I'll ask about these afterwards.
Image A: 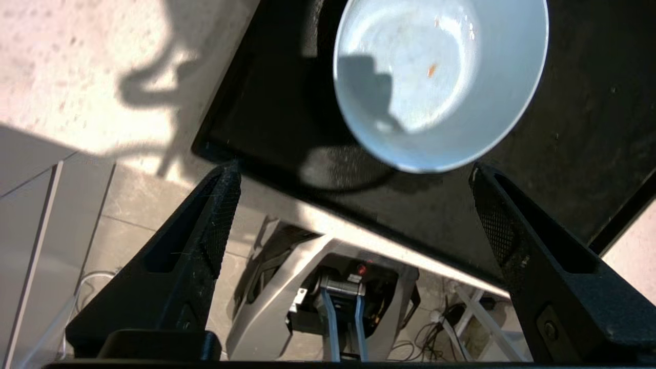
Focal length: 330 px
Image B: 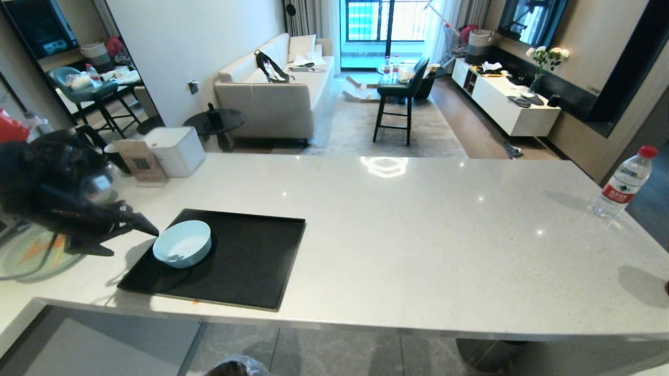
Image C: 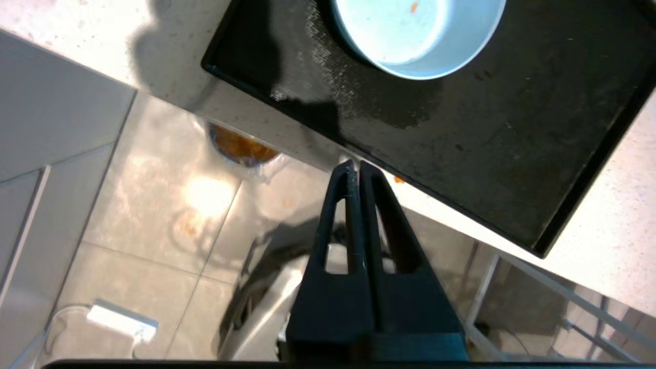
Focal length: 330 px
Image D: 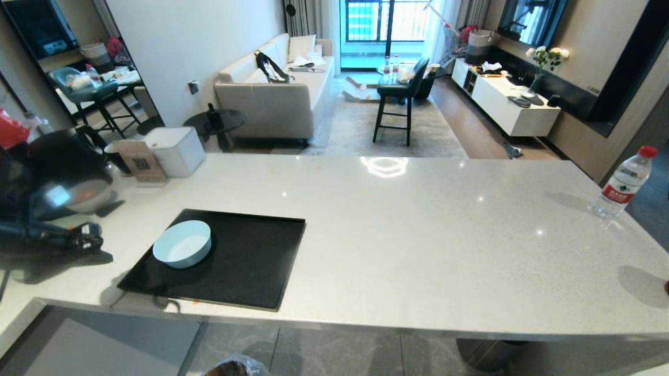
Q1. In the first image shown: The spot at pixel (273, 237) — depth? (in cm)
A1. 120.7 centimetres

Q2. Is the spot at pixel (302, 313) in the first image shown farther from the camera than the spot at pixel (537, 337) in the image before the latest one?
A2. no

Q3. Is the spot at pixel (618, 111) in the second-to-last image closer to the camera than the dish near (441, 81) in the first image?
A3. no

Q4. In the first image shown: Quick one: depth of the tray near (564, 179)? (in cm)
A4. 28.6 centimetres

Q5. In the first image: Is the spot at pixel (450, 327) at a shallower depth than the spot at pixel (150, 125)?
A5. no

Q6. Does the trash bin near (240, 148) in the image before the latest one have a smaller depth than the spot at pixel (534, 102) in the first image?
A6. no

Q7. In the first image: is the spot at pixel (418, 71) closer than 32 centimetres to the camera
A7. yes

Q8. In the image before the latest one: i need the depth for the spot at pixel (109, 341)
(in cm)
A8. 112.1 centimetres

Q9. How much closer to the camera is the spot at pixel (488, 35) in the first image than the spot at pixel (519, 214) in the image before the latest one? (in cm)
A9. 13.0 centimetres

